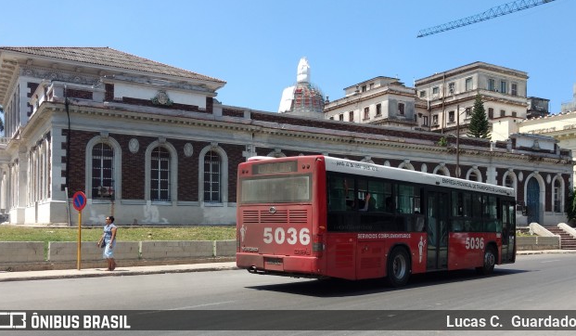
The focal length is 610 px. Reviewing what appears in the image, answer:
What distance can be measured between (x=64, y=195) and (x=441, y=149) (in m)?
28.3

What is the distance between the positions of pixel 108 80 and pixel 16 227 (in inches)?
347

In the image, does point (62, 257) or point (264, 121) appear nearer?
point (62, 257)

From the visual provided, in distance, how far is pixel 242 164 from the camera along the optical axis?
15.6 meters

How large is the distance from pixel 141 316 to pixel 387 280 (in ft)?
23.8

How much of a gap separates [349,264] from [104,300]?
5.57 meters

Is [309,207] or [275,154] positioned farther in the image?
[275,154]

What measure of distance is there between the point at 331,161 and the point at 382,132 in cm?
3108

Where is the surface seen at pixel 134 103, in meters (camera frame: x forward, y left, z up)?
(32.91, 8.22, 3.46)

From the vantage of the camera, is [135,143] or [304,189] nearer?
[304,189]

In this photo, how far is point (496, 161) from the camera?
50.7 metres

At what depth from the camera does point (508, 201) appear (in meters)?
21.7

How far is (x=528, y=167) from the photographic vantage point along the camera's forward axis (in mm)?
53047

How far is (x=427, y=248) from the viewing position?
56.5ft

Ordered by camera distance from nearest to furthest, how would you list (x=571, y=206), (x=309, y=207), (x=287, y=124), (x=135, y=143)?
(x=309, y=207)
(x=135, y=143)
(x=287, y=124)
(x=571, y=206)

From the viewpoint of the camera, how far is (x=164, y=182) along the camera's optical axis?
113 feet

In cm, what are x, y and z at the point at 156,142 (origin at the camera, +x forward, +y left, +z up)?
(3367, 723, 140)

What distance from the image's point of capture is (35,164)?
35.5 meters

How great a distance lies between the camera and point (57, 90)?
99.9ft

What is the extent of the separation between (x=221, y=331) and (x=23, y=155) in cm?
3587

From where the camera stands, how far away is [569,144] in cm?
6575

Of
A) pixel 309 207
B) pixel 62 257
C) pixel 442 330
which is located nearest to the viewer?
pixel 442 330

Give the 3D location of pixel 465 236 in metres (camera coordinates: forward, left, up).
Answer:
(18.95, -5.47, -2.10)
